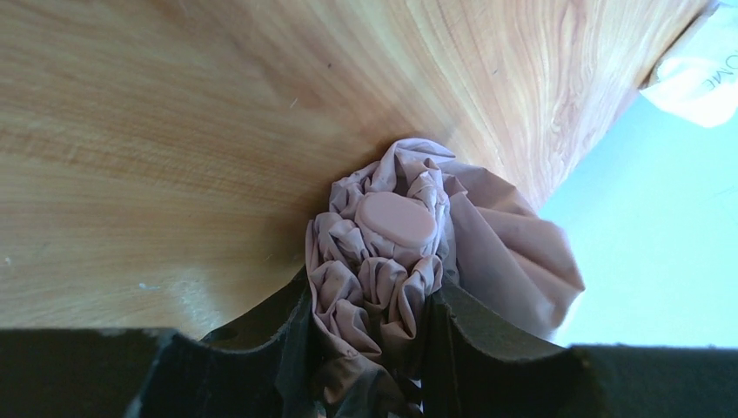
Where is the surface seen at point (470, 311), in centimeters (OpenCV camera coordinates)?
(2.3, 2.4, 9.0)

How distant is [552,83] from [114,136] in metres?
0.227

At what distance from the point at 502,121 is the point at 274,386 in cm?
18.4

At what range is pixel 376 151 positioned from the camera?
5.06 inches

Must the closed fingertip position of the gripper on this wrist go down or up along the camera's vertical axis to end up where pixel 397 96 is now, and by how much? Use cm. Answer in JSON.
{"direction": "up", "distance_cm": 5.3}

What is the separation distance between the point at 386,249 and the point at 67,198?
0.231 ft

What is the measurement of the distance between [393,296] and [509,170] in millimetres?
223

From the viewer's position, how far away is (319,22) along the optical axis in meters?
0.078

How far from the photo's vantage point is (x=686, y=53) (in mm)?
473

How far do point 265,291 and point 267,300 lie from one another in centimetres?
4.4

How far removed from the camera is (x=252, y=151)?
0.088 m

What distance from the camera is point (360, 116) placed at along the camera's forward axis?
10.9cm

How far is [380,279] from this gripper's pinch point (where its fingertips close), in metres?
0.048

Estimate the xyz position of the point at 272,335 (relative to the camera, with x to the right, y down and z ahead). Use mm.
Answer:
(-19, 23, 71)

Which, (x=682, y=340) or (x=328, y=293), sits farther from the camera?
(x=682, y=340)

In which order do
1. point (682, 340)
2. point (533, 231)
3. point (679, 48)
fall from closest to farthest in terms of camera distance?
1. point (533, 231)
2. point (679, 48)
3. point (682, 340)

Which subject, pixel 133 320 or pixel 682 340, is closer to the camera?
pixel 133 320

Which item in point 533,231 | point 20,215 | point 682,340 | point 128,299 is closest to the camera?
point 20,215

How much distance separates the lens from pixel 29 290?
0.070 metres

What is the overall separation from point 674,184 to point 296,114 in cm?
75.4

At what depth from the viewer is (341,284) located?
10.0cm

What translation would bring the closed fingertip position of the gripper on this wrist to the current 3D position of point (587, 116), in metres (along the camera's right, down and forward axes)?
(0.220, -0.117, 0.238)

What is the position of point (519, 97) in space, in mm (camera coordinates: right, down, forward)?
(76, -61, 198)

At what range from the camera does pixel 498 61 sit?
0.150 metres

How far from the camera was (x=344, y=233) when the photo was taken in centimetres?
10.5

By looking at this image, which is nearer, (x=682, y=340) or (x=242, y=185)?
(x=242, y=185)

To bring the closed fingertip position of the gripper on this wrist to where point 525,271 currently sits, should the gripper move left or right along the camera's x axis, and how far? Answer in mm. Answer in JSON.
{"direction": "right", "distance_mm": 52}
